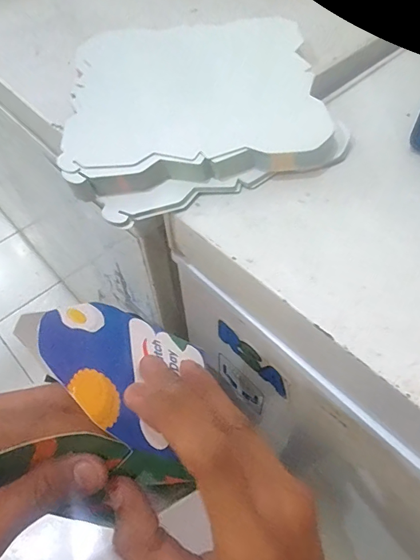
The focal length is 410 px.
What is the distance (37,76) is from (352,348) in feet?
1.581

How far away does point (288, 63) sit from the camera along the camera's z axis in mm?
435

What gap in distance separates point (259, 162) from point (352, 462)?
11.43 inches

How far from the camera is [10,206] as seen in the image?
155.5 cm

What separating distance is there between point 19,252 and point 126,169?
4.126 feet

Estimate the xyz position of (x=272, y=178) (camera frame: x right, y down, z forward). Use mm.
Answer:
(57, -93, 377)

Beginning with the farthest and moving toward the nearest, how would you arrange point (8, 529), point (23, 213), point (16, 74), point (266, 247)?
point (23, 213) → point (16, 74) → point (266, 247) → point (8, 529)

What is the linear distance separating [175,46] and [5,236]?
124.3 centimetres

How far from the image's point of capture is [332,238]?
0.337 m

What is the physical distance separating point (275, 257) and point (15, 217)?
1.425m

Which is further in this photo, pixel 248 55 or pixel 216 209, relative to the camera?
pixel 248 55

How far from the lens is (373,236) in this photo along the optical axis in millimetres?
337

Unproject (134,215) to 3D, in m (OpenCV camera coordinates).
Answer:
(-0.064, -0.055, 0.349)

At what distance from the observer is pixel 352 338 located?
0.286 metres

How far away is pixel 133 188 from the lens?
0.362 m

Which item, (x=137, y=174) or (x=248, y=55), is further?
(x=248, y=55)

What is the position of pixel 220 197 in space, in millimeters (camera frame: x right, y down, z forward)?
(9, -74, 368)

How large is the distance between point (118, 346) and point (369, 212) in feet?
0.800

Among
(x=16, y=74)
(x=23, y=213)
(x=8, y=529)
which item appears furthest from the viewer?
(x=23, y=213)

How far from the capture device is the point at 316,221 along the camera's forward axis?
34.8 cm

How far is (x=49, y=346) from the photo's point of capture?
187 mm

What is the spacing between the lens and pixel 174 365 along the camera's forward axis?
0.814 feet

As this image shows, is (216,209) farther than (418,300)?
Yes
